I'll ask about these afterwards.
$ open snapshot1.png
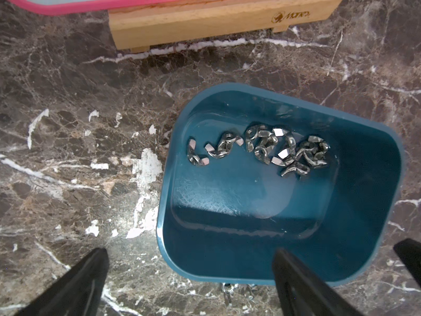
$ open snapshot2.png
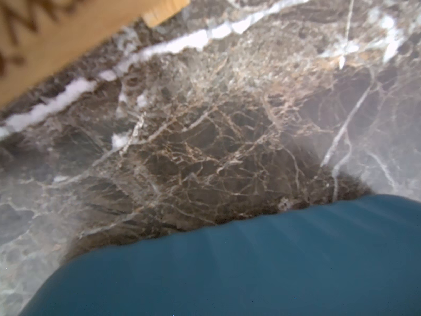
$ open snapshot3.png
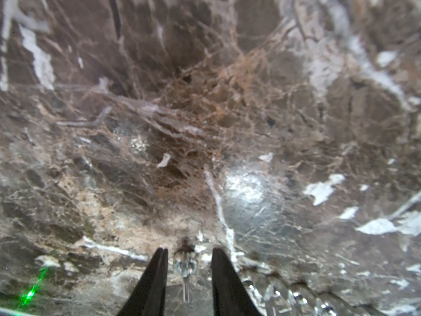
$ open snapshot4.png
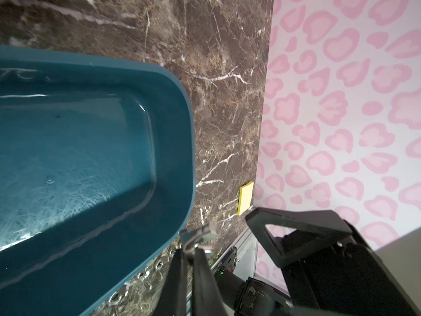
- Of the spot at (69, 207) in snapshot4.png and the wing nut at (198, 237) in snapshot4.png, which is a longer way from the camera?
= spot at (69, 207) in snapshot4.png
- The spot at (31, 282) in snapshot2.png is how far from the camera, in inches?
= 3.1
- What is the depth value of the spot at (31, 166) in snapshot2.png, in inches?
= 2.6
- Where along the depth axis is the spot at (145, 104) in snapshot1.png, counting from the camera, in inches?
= 7.2
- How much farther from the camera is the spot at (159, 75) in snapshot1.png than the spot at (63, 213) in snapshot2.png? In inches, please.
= 4.2
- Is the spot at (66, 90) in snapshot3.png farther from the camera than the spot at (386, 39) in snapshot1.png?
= no
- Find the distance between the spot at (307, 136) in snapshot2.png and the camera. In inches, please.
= 3.8
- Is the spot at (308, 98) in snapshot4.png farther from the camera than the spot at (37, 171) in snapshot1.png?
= yes
